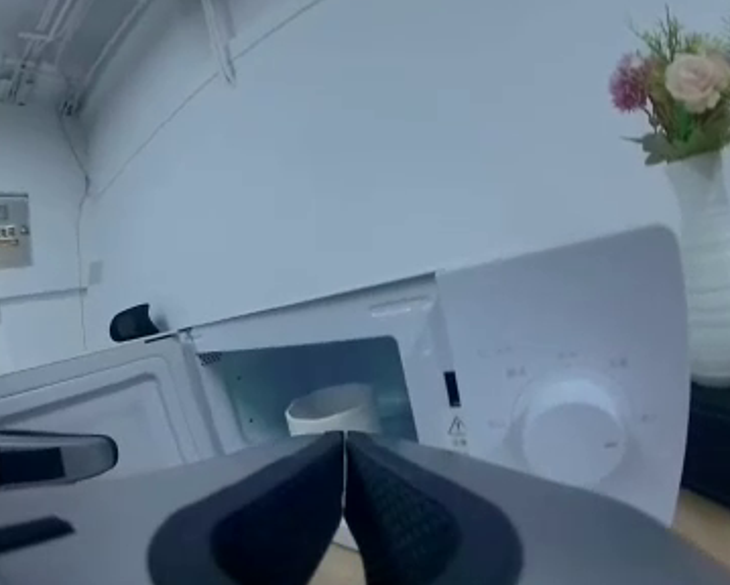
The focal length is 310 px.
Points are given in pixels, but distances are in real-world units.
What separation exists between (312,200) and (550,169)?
30.46 inches

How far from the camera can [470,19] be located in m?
0.76

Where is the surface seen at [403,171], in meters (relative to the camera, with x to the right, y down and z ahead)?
(0.124, -0.380, 0.923)

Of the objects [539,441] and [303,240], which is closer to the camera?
[539,441]

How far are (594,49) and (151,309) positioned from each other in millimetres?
2331

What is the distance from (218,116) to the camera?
1.22 metres

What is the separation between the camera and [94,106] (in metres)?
1.78

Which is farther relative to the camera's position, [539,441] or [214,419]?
[214,419]

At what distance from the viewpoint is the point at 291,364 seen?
0.50 m

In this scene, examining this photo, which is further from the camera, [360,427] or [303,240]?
[303,240]

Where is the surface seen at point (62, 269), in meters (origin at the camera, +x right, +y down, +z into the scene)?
(-2.355, -0.167, 1.764)

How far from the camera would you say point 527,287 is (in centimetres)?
11.2

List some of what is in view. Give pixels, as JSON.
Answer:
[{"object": "cup", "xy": [336, 411]}]

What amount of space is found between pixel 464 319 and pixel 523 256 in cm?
3.6

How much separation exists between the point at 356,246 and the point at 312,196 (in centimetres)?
25.8

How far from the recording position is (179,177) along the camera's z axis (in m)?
1.37

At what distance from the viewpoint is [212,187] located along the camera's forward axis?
1.27m

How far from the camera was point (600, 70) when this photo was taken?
64.1 centimetres
